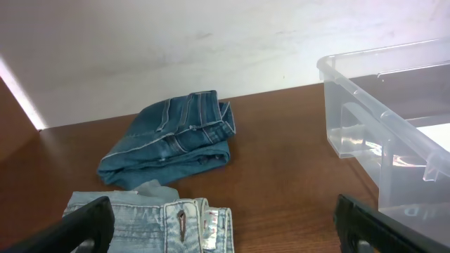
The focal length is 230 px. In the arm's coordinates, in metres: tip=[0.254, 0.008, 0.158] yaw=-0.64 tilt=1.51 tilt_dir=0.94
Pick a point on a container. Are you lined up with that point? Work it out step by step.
Container: pixel (380, 112)
Spot straight below the gripper: below the picture
Error right in the picture ≈ 0.135 m
Error up in the picture ≈ 0.115 m
Picture right, in the arm's axes = (cos(yaw), sin(yaw)) = (cos(-0.64), sin(-0.64)) = (0.802, -0.597)
Picture up, in the arm's axes = (-sin(yaw), cos(yaw)) = (0.597, 0.802)
Move = error right × picture right + error up × picture up = 0.135 × (0.802, -0.597) + 0.115 × (0.597, 0.802) = (0.177, 0.012) m
New position = tip + move = (0.254, 0.008) + (0.177, 0.012) = (0.431, 0.020) m
Distance to move = √(0.177² + 0.012²) = 0.177 m
Lined up (within 0.02 m)? 0.177 ≥ 0.02, so no
